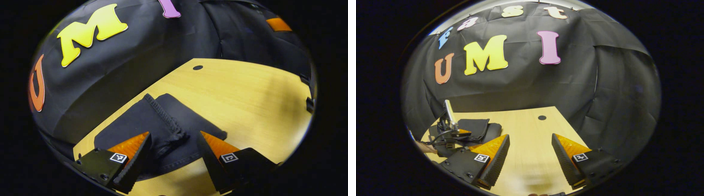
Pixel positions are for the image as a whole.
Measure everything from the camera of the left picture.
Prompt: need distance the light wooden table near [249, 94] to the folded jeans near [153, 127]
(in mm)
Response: 281 millimetres

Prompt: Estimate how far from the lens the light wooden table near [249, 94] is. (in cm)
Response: 21.4 centimetres

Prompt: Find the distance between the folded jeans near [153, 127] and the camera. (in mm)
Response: 215 millimetres

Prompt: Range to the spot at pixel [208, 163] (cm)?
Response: 7.4 centimetres

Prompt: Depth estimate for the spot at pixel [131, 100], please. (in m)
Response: 0.397 metres

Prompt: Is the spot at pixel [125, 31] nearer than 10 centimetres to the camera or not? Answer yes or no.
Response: No

